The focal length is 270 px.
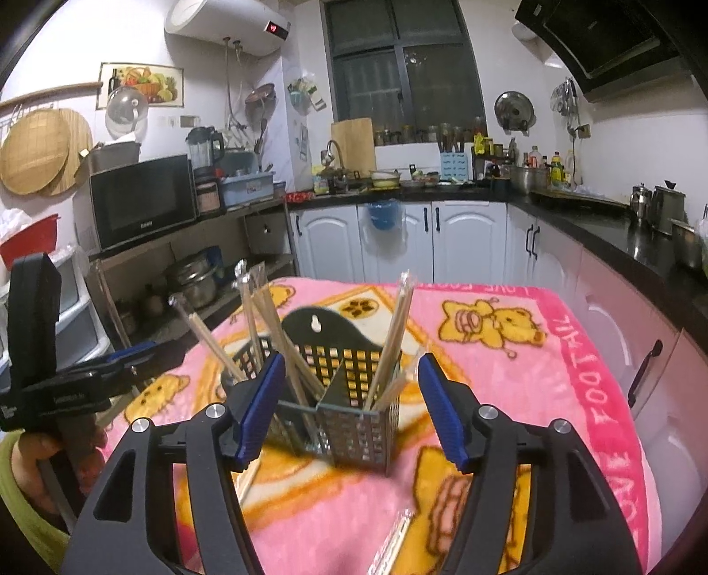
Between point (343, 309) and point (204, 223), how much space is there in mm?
769

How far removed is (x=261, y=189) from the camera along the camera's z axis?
55.30 inches

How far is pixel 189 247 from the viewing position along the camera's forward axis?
1303mm

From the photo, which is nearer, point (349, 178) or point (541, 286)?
point (541, 286)

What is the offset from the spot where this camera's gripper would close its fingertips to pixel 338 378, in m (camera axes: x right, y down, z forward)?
(-0.014, 0.052, 0.136)

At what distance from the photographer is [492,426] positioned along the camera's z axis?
69mm

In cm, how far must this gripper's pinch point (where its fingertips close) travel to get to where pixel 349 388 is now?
18.0

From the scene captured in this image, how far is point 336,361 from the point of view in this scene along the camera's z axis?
0.285 meters

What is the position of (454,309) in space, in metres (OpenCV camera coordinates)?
(0.217, 0.039, 0.542)

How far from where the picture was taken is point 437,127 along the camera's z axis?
5.335 feet

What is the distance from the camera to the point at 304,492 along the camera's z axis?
0.747 ft

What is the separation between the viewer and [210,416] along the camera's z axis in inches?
2.86

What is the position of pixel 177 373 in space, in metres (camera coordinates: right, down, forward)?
(-0.339, 0.161, 0.434)

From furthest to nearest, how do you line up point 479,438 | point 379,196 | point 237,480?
point 379,196
point 237,480
point 479,438

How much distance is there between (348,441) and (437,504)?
0.116 m

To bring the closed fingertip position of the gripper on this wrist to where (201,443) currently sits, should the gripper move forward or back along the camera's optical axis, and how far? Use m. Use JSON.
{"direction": "back", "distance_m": 0.068}

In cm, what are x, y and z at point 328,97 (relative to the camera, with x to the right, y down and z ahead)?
(-17.1, -148.4, 170.5)

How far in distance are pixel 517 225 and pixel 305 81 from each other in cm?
182.3

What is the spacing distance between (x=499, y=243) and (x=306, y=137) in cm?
158.9

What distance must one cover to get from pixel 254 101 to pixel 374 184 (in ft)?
3.466

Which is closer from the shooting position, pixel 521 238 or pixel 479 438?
pixel 479 438

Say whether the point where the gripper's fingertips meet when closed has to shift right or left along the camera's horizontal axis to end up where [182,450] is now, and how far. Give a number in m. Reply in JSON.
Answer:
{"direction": "left", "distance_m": 0.054}

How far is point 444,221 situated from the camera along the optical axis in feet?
4.373

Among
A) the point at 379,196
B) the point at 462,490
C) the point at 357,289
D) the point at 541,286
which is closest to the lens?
the point at 462,490

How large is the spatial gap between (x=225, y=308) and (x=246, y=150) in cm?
95.1

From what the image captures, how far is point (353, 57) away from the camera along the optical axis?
5.369 feet

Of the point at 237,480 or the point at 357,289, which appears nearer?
the point at 237,480
